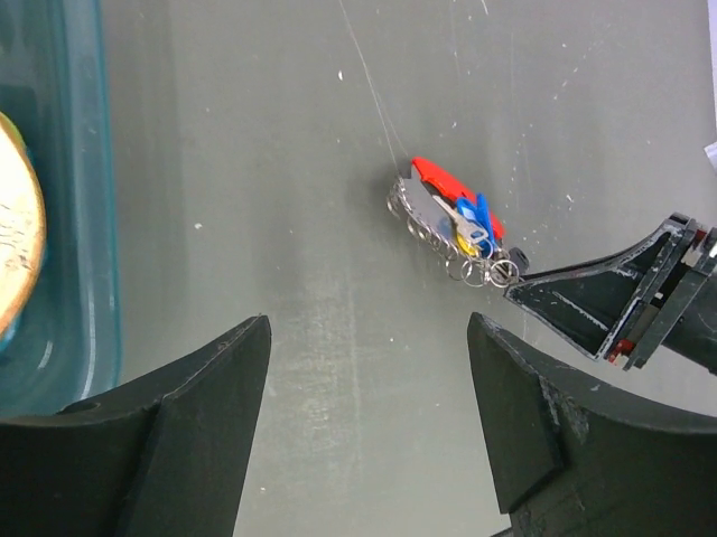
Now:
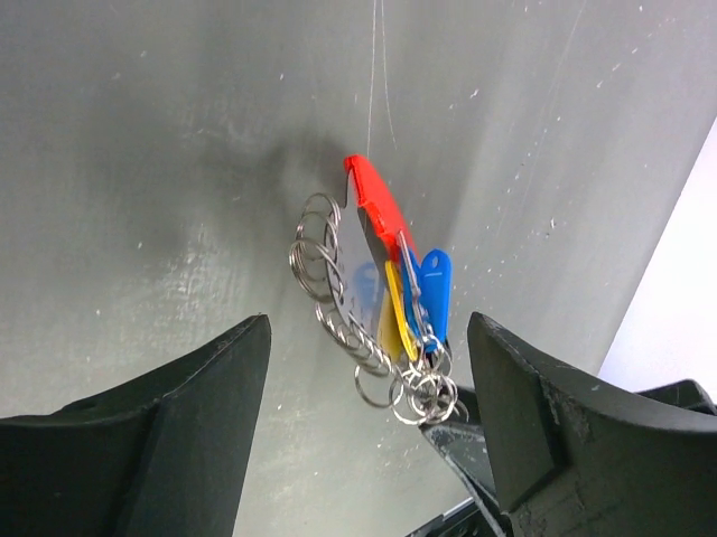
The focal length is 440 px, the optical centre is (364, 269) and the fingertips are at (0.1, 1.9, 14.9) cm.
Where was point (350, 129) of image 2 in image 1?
[383, 159]
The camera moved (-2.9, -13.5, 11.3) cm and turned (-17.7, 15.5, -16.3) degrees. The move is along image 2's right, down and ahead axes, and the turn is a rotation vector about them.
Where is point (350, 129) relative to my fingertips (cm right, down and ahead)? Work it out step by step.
In image 1: (383, 159)
Lens distortion: small
With the camera's turn undone = (383, 159) rotated by (17.7, -15.5, 16.3) degrees = (314, -12)
Parallax in y = -12 - 129 = -141 px
Pixels from centre = -12 - 269 = -281 px
Depth = (focal length * move down - pixels from centre * move ahead) / parallax = (440 * (-13.5) - (-281) * 11.3) / (-141) = (-5940 - (-3175.3)) / (-141) = -2764.7 / (-141) = 19.6 cm
Right of the camera = (x - centre x) * depth / focal length = (350 - 364) * 19.6 / 440 = -0.6 cm
Down from the camera = (y - centre y) * depth / focal length = (129 - 269) * 19.6 / 440 = -6.2 cm
From the fingertips = (right, down, depth) - fingertips = (-0.6, -6.2, 19.6) - (0.1, 1.9, 14.9) = (-0.7, -8.1, 4.7) cm
Between the fingers? no
